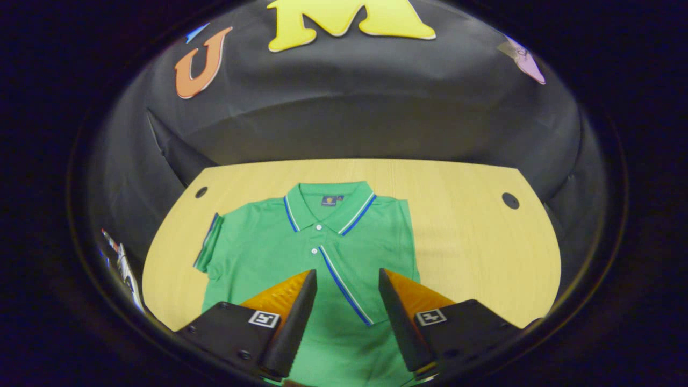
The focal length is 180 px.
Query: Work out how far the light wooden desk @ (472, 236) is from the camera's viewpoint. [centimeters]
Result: 23.5
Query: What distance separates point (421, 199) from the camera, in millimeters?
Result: 316
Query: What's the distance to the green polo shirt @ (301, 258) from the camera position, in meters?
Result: 0.250
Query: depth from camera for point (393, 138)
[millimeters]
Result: 375
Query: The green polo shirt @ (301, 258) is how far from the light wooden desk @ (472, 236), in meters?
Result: 0.293
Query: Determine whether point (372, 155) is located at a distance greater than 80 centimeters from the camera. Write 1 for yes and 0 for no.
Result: 0
